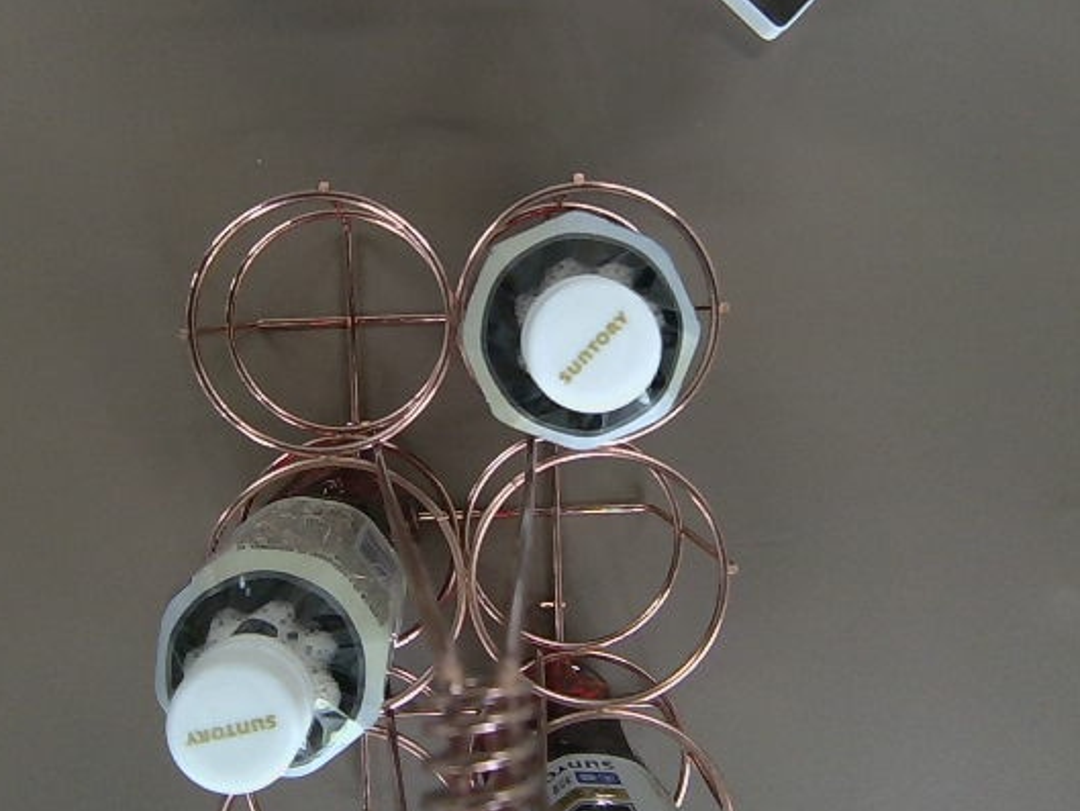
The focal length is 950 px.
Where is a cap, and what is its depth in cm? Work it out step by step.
Location: (591, 334)
Edges: (529, 313), (654, 375)
Size in pixels = √((654 − 529)² + (375 − 313)²) = 140 px
Real size ≈ 3.1 cm
Depth = focal length × real size / size in pixels = 950 × 3.1 / 140 = 21.0 cm
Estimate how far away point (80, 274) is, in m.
0.420
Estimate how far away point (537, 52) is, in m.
0.427
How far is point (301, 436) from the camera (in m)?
0.426
